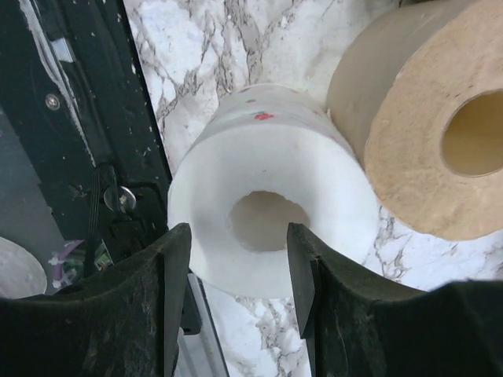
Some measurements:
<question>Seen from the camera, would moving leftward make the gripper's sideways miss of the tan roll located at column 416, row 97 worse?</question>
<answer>yes</answer>
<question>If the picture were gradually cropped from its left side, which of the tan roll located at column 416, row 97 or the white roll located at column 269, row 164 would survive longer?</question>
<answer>the tan roll</answer>
